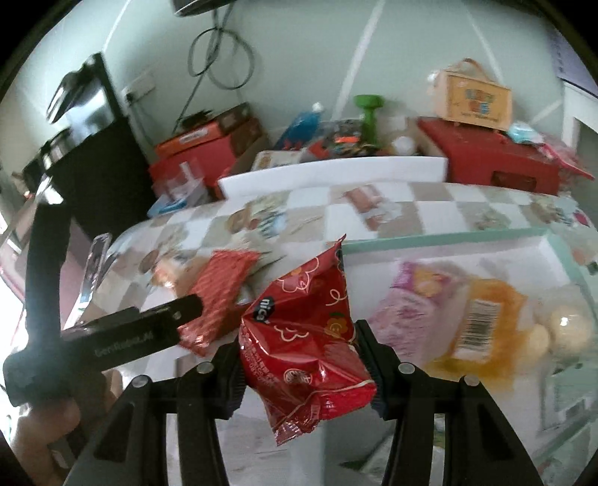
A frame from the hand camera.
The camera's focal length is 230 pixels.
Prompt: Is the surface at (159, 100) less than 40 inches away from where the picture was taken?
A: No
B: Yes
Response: B

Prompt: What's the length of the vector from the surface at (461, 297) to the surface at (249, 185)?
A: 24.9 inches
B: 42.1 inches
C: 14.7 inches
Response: C

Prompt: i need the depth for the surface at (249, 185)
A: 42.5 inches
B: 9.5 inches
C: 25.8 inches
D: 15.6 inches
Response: D

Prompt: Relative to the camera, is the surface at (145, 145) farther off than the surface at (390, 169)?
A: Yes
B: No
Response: A

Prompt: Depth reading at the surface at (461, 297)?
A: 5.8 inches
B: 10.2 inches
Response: A

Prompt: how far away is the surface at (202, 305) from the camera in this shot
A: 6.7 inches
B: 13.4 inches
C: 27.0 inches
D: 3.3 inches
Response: A

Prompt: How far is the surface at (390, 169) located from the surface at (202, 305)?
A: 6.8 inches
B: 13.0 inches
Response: B

